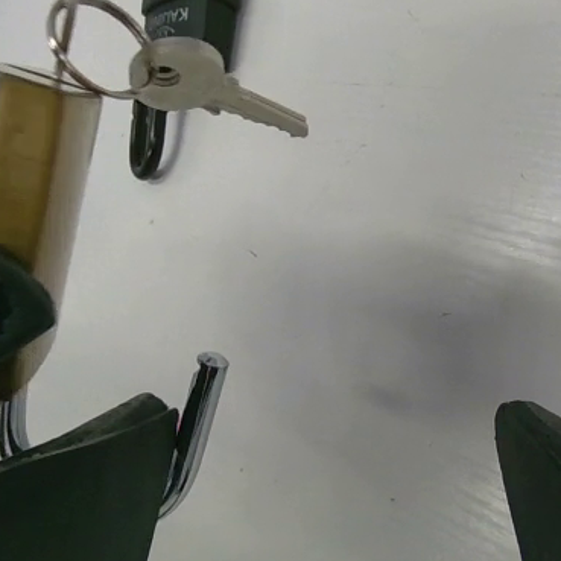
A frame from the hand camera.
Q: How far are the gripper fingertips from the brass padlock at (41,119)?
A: ~9.1 centimeters.
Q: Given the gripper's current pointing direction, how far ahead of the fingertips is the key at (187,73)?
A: ~2.7 centimeters.
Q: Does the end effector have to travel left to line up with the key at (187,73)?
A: Yes.
